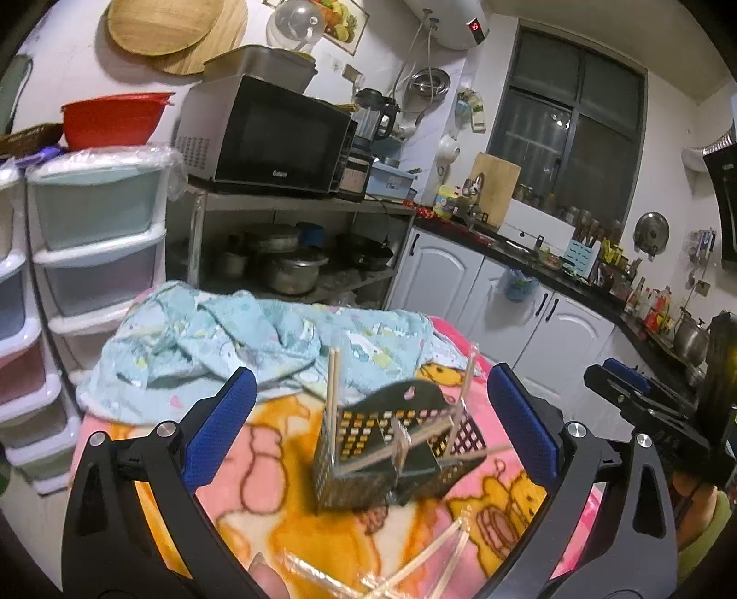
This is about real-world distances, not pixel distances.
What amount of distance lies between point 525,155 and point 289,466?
7.384ft

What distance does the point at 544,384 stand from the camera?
1.299m

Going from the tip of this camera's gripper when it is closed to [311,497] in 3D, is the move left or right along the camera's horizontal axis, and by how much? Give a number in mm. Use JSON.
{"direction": "left", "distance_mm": 65}

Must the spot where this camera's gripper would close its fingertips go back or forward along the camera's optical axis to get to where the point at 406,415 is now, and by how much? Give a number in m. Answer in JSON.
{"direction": "forward", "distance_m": 0.166}

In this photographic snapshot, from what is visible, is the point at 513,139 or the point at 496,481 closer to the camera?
the point at 496,481

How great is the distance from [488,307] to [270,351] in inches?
49.14

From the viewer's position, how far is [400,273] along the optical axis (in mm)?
1611

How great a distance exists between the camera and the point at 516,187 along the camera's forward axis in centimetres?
166.8

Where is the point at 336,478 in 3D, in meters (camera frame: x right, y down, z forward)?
(-0.027, 0.160, 0.208)

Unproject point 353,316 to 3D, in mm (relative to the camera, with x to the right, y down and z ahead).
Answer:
(-34, 53, 667)

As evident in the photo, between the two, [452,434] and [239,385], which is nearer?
[239,385]

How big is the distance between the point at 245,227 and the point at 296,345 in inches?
28.55

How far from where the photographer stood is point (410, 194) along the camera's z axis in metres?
1.496

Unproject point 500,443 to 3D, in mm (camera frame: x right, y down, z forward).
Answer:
(234, 263, 412)

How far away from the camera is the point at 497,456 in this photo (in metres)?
0.382

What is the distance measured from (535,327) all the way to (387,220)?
99.6 cm

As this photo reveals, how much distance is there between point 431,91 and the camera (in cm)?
136.5

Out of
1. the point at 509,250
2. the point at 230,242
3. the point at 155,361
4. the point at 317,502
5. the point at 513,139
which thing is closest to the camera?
the point at 317,502

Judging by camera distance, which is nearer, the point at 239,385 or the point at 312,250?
the point at 239,385

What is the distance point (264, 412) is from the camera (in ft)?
1.180

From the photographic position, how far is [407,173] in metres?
1.319

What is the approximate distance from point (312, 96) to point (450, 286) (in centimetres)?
116.2

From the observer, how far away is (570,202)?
152.5 centimetres

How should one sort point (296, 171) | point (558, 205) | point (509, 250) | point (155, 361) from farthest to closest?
point (558, 205), point (509, 250), point (296, 171), point (155, 361)

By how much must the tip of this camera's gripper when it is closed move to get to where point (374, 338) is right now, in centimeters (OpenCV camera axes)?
(1.4, 5.5, 43.5)

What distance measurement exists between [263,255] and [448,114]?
143.8cm

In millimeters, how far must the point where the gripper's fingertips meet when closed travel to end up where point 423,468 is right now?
208
